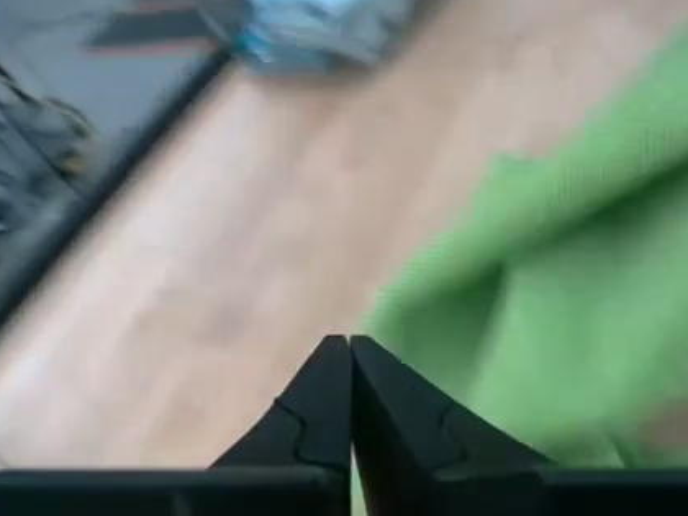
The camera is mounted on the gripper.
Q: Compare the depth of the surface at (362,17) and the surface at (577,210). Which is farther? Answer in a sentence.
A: The surface at (362,17) is deeper.
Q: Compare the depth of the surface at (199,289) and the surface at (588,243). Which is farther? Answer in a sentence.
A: The surface at (199,289) is deeper.
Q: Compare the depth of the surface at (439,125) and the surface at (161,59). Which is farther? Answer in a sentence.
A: The surface at (161,59) is deeper.
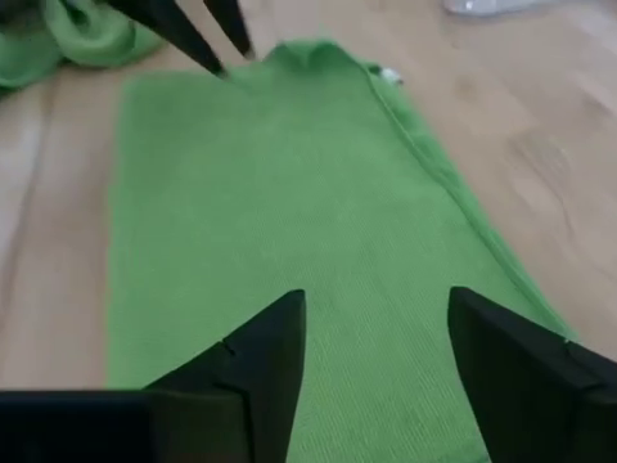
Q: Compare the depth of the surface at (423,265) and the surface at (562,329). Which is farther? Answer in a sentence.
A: The surface at (423,265) is deeper.
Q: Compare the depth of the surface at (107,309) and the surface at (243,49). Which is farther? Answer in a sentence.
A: The surface at (243,49) is deeper.
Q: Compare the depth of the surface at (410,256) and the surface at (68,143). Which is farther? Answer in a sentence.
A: The surface at (68,143) is deeper.
